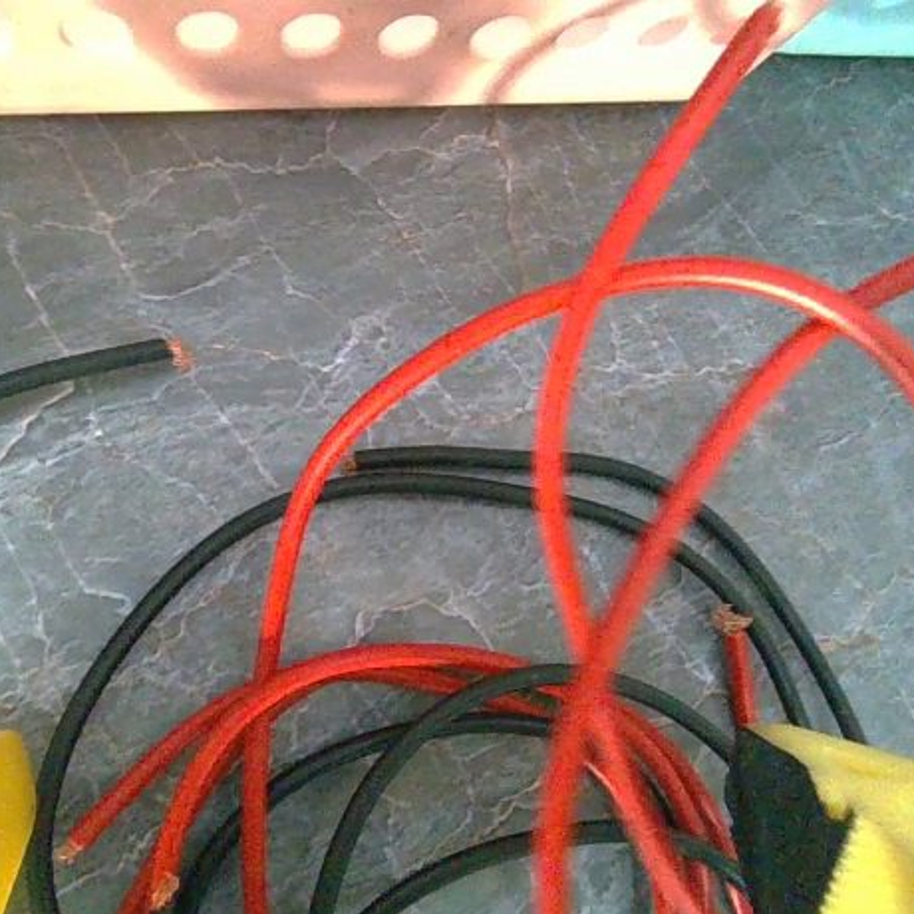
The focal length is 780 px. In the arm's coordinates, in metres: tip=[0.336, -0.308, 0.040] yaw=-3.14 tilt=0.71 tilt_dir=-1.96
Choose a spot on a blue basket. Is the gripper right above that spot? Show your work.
Blue basket: pixel (845, 30)
Spot straight below the gripper: (327, 745)
Error right in the picture ~ 0.103 m
Error up in the picture ~ 0.132 m
Picture right, in the arm's axes = (cos(yaw), sin(yaw)) = (cos(-3.14), sin(-3.14)) = (-1.000, -0.002)
Picture up, in the arm's axes = (-sin(yaw), cos(yaw)) = (0.002, -1.000)
Move = error right * picture right + error up * picture up = 0.103 * (-1.000, -0.002) + 0.132 * (0.002, -1.000) = (-0.103, -0.132) m
New position = tip + move = (0.336, -0.308) + (-0.103, -0.132) = (0.233, -0.440) m
Distance to move = sqrt((-0.103)**2 + (-0.132)**2) = 0.167 m
Lined up (within 0.02 m)? 0.167 >= 0.02, so no
